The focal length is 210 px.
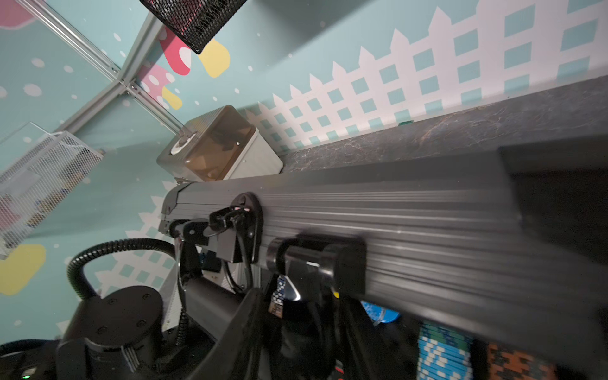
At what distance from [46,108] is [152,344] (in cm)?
72.0

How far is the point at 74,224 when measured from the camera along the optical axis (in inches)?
22.63

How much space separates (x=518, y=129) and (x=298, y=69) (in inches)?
15.73

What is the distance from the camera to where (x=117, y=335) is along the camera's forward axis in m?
0.188

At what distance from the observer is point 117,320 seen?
7.72 inches

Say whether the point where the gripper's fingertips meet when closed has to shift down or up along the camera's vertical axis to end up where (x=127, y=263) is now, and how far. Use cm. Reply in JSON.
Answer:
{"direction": "down", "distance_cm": 18.0}

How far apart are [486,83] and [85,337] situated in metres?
0.623

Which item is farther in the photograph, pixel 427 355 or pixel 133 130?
pixel 133 130

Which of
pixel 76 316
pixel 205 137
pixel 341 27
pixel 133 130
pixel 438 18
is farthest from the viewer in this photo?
pixel 133 130

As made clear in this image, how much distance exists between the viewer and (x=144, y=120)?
0.730m

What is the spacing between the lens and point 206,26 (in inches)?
11.06

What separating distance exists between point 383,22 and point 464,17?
0.116 metres

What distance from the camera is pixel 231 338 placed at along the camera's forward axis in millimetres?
66

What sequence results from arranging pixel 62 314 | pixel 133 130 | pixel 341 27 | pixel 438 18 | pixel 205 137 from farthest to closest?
pixel 133 130 → pixel 62 314 → pixel 205 137 → pixel 341 27 → pixel 438 18

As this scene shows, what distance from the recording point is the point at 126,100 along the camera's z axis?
0.699 metres

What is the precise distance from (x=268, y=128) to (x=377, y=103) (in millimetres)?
328

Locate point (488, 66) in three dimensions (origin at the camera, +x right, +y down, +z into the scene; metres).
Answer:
(0.321, -0.185, 0.358)

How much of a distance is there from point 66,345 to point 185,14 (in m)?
0.346

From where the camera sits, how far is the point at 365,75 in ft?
1.442

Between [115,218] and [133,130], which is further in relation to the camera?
[133,130]

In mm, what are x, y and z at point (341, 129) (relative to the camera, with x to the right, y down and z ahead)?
(114, -135, 566)

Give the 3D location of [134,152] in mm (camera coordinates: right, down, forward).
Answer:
(-541, -96, 699)

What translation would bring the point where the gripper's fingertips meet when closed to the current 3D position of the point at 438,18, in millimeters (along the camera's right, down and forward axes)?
(219, -293, 238)

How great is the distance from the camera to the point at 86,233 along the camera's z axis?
1.943 ft

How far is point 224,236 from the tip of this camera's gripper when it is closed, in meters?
0.064

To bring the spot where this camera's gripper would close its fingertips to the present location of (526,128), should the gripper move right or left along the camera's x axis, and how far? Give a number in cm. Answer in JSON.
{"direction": "right", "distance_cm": 32.6}

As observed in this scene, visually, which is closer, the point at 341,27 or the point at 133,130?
the point at 341,27
